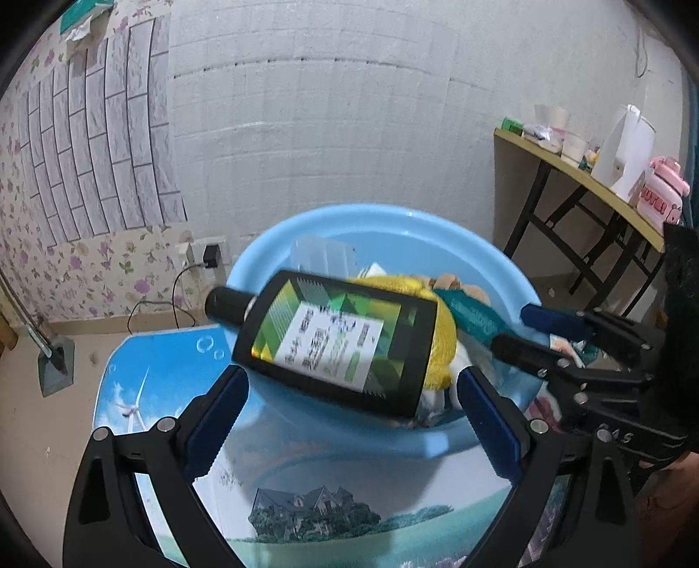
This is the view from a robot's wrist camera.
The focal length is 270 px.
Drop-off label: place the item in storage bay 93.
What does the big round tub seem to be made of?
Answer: It seems to be made of smooth plastic.
Taking depth into account, what's the distance between the blue basin @ <385, 209> and the black bottle @ <336, 344>? Tell me briefly.
Answer: Somewhere around 21.2 cm.
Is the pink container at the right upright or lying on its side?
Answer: Upright
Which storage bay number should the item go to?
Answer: Bay 93
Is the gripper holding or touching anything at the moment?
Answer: It seems to have a black bottle-shaped item with a patterned label between its jaws.
Work out whether the black bottle @ <336, 344> or the spot at pixel <458, 157> is the more distant one. Tell me briefly.
Answer: The spot at pixel <458, 157> is the farther one.
Tell me the distance from the viewpoint to the blue basin @ <385, 209>. Tell me briefly.
Answer: 28.8 cm.
If I'm looking through this camera, how far away is the spot at pixel <490, 395>? Tell me briefly.
Answer: Estimated at 8.3 cm.
